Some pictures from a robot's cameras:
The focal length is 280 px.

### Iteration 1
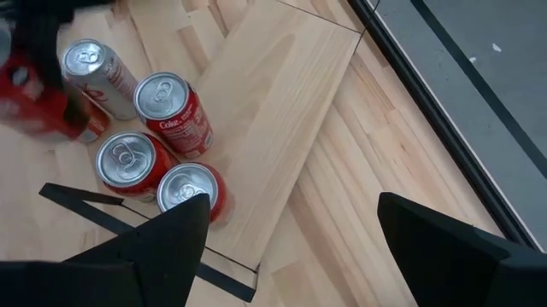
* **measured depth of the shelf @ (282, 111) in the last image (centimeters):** 41.5

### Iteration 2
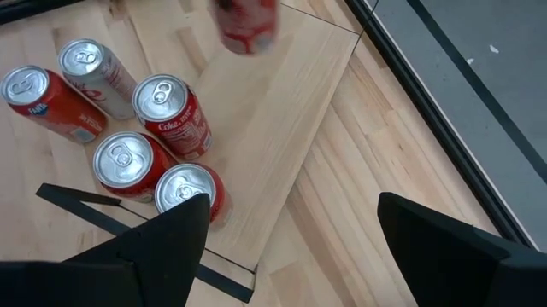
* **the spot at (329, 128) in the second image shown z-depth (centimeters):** 45.8
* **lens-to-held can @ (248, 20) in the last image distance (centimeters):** 24.1
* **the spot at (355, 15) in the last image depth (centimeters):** 52.4
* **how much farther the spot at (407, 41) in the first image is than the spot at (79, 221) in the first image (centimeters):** 112.9
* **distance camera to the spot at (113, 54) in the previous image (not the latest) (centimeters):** 35.2
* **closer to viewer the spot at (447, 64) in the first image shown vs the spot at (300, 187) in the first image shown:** spot at (300, 187) in the first image shown
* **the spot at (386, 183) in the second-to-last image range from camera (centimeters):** 43.3
